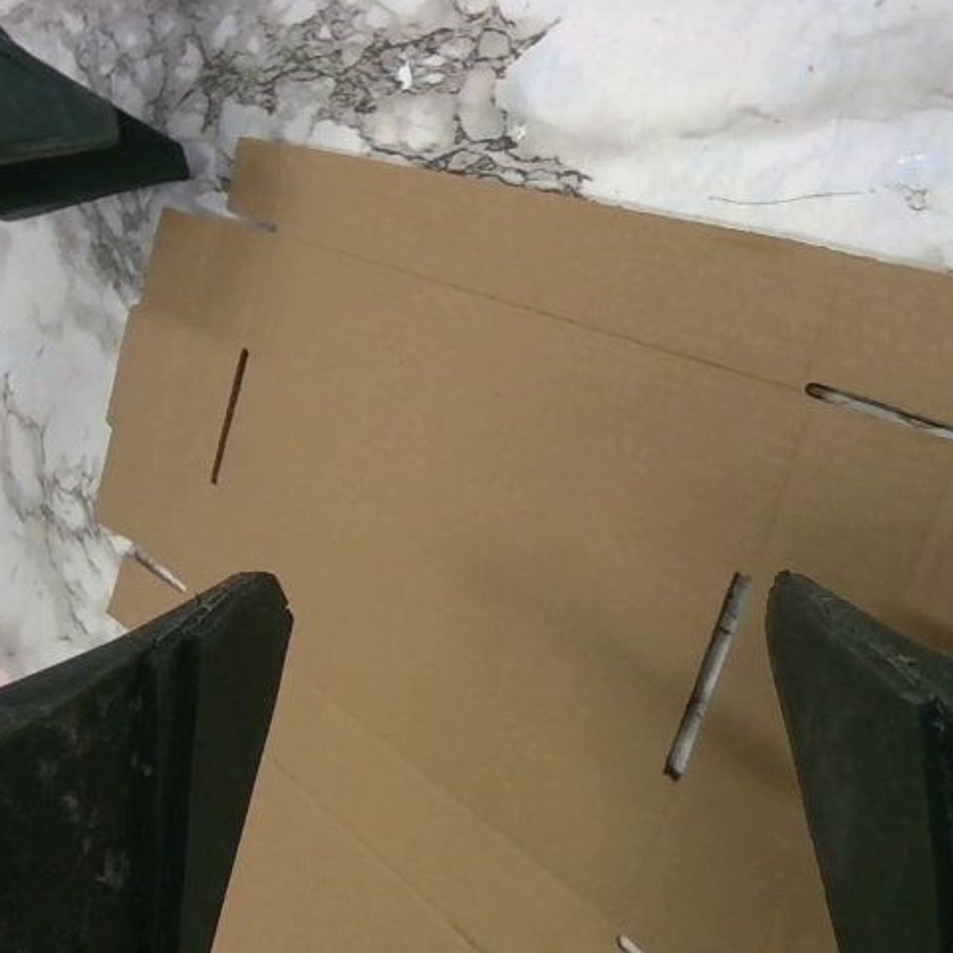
Q: Which half of the frame is the better place to drop a tool that must not touch the slit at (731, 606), right or left?
A: Left
Q: If the slit were shoved to the right across the picture, would it head toward the edge or the middle?
A: The edge
